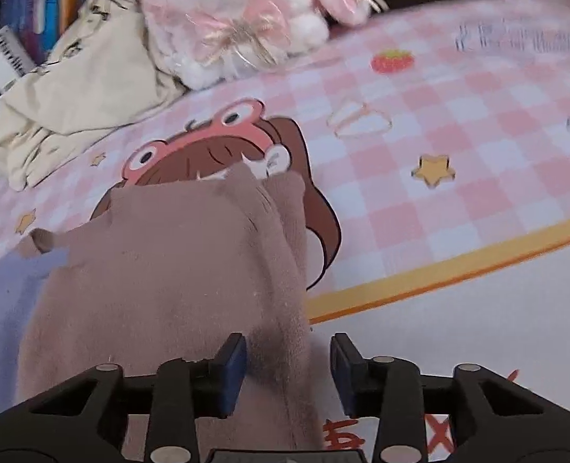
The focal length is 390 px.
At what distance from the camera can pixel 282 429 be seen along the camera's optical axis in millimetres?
134

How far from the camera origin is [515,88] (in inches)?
9.43

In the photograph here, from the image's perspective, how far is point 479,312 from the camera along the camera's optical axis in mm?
160

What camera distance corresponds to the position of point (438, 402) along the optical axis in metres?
0.085

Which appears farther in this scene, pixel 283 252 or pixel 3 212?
pixel 3 212

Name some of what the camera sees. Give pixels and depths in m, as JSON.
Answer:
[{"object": "brown cloth", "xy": [172, 278], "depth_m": 0.188}]

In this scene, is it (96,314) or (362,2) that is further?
(362,2)

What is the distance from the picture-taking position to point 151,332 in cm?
17.0

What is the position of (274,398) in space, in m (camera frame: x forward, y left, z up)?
(0.142, 0.004, -0.064)

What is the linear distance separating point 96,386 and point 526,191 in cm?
21.7

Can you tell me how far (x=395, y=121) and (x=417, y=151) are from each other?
3.5cm

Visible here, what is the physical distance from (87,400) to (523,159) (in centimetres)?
24.1

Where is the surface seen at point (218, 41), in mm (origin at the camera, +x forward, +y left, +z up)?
(336, 62, 181)

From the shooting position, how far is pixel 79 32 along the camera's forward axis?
0.409 m

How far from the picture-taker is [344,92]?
0.297m

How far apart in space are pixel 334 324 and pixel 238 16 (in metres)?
0.284

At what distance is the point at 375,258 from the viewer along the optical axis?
19.7cm

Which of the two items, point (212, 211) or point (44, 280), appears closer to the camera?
point (212, 211)
